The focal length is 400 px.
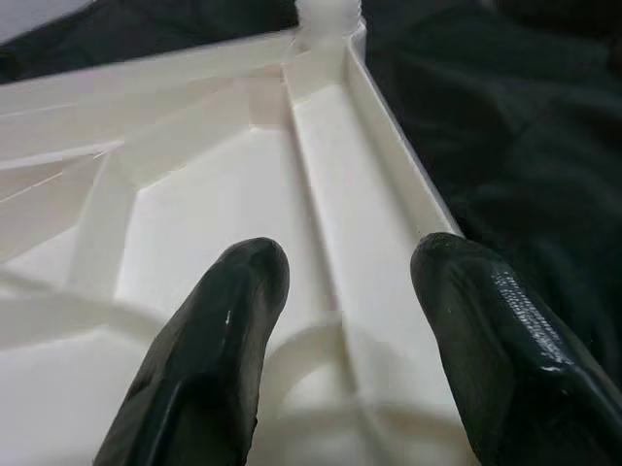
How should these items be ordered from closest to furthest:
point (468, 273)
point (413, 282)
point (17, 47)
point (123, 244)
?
point (468, 273) < point (413, 282) < point (123, 244) < point (17, 47)

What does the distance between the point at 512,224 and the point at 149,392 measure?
0.171 meters

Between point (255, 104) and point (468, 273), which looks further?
point (255, 104)

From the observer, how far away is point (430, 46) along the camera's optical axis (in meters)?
0.315

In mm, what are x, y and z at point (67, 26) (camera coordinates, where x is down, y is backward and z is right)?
(-210, -401, -256)

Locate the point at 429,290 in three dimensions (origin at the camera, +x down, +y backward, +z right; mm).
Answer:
(13, -87, 24)

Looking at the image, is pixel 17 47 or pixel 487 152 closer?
pixel 487 152

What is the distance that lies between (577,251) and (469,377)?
13.4 cm

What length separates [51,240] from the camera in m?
0.194

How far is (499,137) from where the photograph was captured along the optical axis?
23.1 centimetres

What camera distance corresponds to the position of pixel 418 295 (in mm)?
95

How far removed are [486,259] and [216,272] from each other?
0.051m

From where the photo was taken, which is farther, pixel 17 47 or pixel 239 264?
pixel 17 47

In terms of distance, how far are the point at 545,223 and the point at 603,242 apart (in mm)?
23

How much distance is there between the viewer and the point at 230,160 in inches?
8.67

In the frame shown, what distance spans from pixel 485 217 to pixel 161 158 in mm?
172

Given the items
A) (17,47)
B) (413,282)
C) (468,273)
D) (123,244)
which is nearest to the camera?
(468,273)

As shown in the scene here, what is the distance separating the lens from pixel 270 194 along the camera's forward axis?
19.4cm

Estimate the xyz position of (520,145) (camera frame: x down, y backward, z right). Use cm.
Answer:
(-4.9, -22.3, 11.5)

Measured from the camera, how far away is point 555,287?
160mm

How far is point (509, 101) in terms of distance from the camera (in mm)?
255

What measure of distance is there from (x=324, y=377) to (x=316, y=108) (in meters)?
0.171

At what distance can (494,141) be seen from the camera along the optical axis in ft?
0.748
